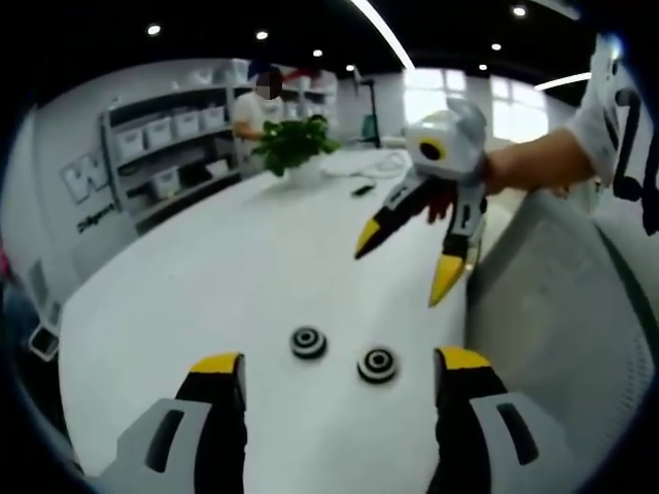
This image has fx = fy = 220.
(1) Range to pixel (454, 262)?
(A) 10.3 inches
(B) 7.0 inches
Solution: B
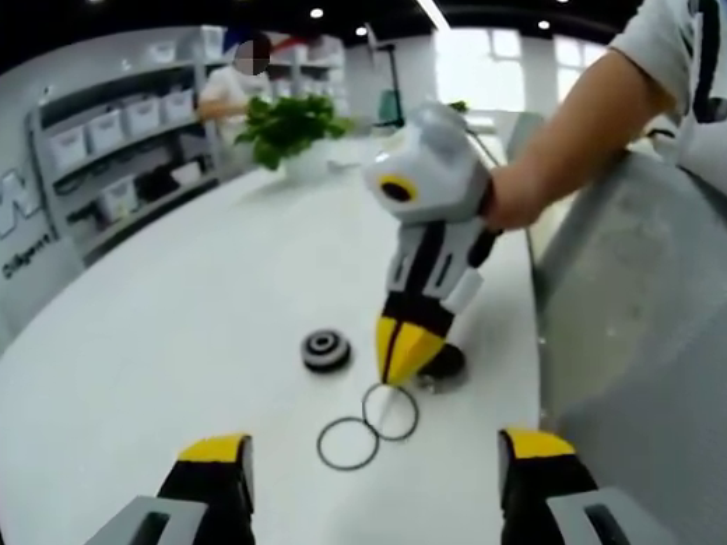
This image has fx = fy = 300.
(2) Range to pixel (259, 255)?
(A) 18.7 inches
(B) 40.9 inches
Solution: A
